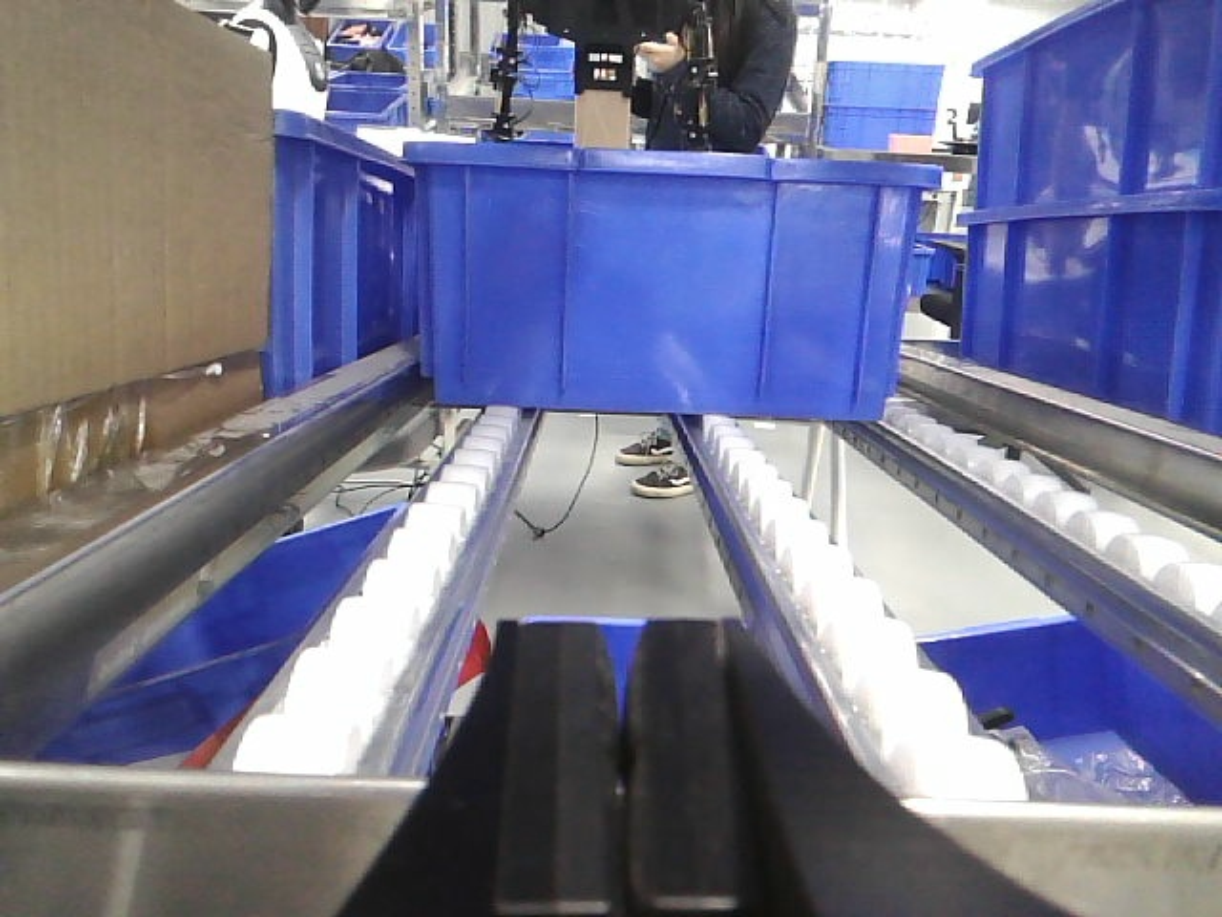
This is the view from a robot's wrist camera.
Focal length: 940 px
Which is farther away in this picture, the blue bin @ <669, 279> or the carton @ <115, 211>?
The blue bin.

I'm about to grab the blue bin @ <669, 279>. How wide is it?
About 17.2 centimetres.

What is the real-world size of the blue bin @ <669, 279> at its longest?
About 33.2 centimetres.

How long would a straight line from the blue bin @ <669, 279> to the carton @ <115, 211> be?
About 36.0 centimetres.

